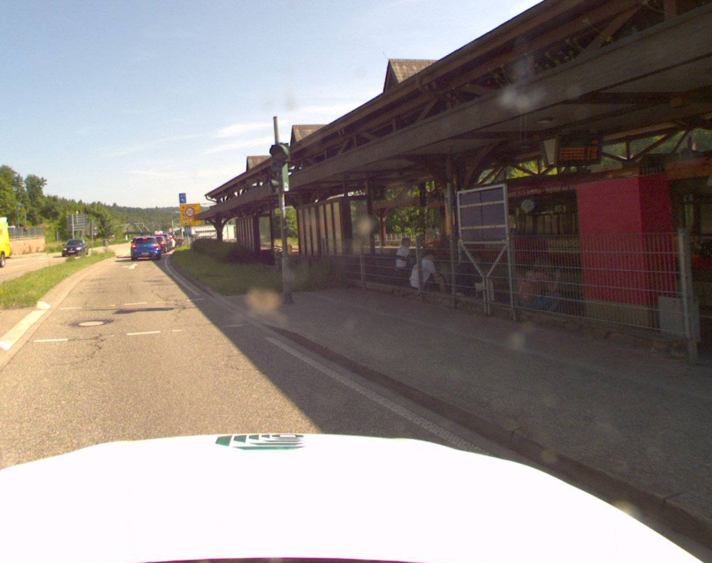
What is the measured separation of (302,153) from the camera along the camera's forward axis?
68.7 feet

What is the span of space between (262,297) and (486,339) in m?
6.00

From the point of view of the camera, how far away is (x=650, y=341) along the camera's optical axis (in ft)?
22.2

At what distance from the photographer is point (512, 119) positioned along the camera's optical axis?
8595 millimetres

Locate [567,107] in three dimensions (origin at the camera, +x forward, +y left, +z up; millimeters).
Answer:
(7999, -2812, 2404)

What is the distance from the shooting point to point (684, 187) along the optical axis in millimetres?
16490

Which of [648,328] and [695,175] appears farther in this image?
[695,175]

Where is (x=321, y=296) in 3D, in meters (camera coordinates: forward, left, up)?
(12.23, 0.87, -0.32)

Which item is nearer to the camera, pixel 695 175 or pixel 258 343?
pixel 258 343

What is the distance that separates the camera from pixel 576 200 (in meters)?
7.86

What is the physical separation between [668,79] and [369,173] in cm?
851

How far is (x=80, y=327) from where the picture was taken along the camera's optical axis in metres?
8.66

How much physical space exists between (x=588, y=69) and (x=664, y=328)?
9.57ft

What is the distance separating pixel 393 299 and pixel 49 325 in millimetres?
6491

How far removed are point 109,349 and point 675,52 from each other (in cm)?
718

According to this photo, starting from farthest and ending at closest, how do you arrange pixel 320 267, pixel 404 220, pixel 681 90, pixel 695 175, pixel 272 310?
pixel 404 220, pixel 695 175, pixel 320 267, pixel 272 310, pixel 681 90

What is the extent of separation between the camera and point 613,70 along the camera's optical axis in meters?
6.36

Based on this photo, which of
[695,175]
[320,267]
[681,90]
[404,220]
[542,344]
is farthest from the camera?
[404,220]

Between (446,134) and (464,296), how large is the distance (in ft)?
8.88

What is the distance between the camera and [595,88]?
664 centimetres

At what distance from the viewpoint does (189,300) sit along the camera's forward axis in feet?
39.6

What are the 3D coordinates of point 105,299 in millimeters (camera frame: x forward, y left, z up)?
(12692, 6275, -471)
